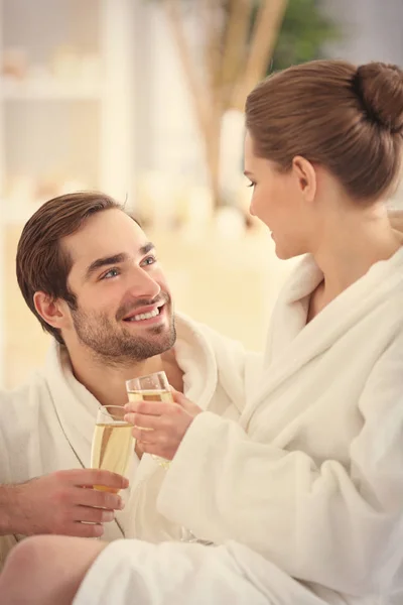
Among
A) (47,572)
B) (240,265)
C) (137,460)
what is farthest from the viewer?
(240,265)

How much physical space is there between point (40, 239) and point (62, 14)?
158 inches

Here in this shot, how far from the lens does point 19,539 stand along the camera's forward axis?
2.06 meters

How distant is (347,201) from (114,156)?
3.91 m

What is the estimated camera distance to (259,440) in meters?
1.74

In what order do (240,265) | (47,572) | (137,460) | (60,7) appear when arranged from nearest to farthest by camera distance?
1. (47,572)
2. (137,460)
3. (240,265)
4. (60,7)

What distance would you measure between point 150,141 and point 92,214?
4.05 m

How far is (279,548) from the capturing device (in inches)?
61.6

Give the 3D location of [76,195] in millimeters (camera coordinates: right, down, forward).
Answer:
(-298, -255, 2215)

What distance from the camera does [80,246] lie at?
2.15 meters

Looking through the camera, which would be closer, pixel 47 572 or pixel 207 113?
pixel 47 572

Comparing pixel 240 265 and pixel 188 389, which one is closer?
pixel 188 389

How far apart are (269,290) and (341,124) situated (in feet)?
9.94

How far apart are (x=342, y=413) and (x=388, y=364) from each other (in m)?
0.13

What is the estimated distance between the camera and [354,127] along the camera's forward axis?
1627 mm

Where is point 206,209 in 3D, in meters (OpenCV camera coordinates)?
(0.02, -0.50, 5.02)

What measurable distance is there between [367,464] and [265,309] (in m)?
3.16

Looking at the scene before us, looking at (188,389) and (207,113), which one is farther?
(207,113)

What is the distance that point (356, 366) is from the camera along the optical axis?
63.1 inches

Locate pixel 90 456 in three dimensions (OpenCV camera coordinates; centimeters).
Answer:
(-25, 34, 208)

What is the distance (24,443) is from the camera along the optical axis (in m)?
2.12

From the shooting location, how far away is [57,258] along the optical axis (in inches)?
85.6

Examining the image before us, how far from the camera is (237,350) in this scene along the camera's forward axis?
2.33 m
